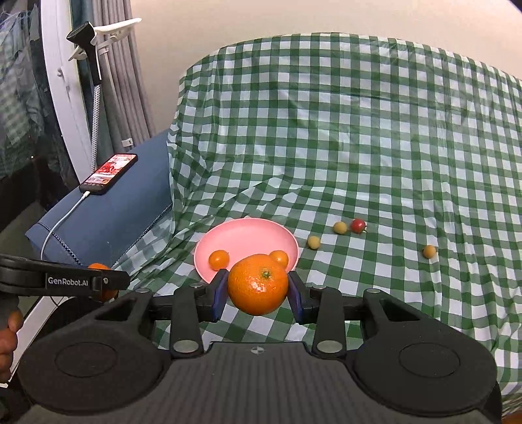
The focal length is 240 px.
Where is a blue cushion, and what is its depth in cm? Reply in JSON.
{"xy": [107, 222], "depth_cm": 40.2}
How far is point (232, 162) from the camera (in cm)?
70.7
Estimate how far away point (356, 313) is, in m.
0.09
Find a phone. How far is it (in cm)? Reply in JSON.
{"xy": [107, 174], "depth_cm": 45.1}
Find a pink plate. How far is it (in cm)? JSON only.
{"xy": [243, 237], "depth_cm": 51.0}
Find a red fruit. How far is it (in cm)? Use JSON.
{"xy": [358, 225], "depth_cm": 49.1}
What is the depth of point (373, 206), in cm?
55.7
